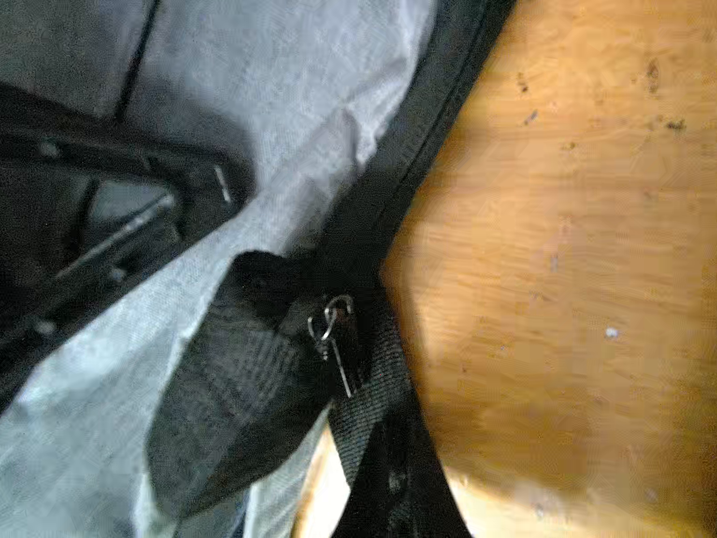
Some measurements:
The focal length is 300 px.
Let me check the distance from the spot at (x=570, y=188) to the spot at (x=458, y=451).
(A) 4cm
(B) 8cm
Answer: (B) 8cm
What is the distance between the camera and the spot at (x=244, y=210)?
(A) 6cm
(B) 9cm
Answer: (B) 9cm
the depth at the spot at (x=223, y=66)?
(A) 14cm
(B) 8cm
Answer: (B) 8cm
